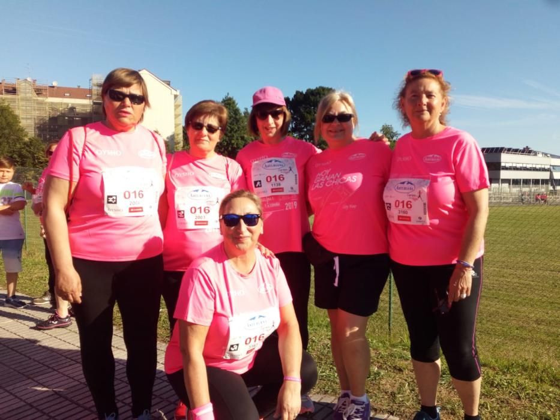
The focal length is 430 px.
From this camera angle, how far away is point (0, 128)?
154 ft

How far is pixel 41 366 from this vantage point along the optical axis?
3930mm

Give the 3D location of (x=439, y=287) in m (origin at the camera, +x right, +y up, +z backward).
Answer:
(0.94, -0.46, -2.54)

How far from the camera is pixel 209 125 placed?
2.95 m

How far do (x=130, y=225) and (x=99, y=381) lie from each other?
1.02 m

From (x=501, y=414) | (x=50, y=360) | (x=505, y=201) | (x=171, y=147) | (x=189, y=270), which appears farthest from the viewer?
(x=171, y=147)

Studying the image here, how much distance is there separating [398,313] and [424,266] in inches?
163

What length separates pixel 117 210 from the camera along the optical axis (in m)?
2.52

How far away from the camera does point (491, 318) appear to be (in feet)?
20.7

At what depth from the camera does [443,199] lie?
246cm

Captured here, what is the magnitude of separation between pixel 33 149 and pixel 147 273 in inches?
1866

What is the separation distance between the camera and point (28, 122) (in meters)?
66.6

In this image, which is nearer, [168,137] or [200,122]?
[200,122]

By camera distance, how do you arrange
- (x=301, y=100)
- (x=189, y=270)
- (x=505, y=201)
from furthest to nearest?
(x=301, y=100) > (x=505, y=201) > (x=189, y=270)

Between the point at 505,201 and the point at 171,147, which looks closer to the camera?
the point at 505,201

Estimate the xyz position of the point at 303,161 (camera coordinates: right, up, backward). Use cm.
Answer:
(17, 36, -315)

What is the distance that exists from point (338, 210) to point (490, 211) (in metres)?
27.4

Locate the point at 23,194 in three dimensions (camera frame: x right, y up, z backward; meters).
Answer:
(-3.66, 0.23, -6.14)

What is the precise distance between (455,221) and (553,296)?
21.6 ft

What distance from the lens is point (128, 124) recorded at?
2.63 m

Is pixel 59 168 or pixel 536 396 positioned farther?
pixel 536 396

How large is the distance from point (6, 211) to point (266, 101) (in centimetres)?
465

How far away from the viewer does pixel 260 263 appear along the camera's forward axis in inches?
97.1
